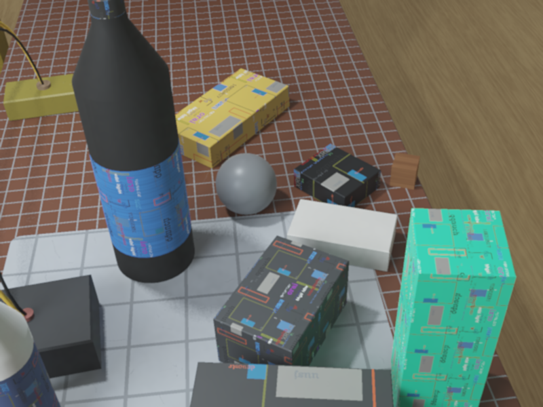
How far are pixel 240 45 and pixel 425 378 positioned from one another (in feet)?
2.36

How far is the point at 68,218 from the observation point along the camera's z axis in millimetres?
845

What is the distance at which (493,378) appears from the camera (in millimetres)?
660

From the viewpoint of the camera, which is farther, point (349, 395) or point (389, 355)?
point (389, 355)

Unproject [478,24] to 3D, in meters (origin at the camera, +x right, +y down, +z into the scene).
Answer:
(0.733, -0.632, 2.491)

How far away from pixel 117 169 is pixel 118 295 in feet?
0.52

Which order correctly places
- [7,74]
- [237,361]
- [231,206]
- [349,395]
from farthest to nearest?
[7,74] → [231,206] → [237,361] → [349,395]

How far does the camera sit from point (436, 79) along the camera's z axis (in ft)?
7.32

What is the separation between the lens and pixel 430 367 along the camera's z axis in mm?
567

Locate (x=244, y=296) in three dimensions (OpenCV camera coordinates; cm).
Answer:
(-2.6, 8.7, 65.9)

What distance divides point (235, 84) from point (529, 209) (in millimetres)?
1051

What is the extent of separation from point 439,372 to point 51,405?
32.7 cm

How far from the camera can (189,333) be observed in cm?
70.9

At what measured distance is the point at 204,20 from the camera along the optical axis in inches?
48.02

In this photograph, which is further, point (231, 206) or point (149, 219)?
point (231, 206)

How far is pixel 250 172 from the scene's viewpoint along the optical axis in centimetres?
79.3

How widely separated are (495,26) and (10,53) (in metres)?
1.84

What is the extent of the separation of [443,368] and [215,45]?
2.430 ft

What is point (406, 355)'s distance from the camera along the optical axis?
560 mm

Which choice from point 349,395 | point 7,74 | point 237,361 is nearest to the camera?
point 349,395

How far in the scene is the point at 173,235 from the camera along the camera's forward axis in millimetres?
731

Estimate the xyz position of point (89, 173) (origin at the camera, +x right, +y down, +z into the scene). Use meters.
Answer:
(-0.234, -0.038, 0.908)

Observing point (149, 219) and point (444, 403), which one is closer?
point (444, 403)
